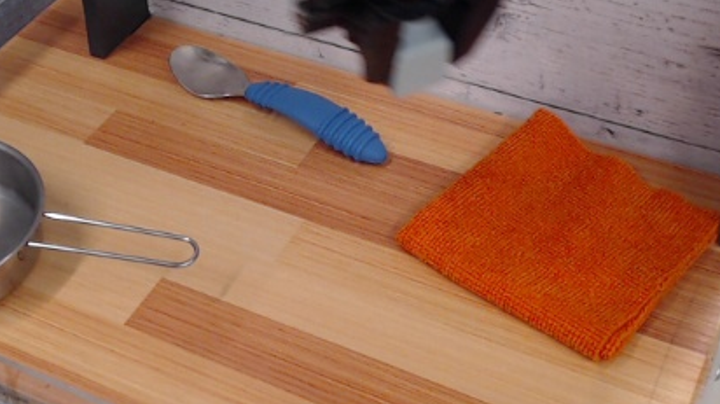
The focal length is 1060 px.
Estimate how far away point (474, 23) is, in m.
0.406
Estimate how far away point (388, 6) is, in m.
0.377
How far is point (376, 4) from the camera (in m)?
0.377
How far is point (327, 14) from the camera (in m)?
0.380
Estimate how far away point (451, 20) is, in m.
0.424
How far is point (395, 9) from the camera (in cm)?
38.0
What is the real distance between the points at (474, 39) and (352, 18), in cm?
5.9
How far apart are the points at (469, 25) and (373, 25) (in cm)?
4.9
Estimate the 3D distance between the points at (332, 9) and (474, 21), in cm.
6.0
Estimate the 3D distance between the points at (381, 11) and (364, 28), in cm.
1.2
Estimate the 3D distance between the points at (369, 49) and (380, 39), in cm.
0.7
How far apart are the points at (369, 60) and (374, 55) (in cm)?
0.5
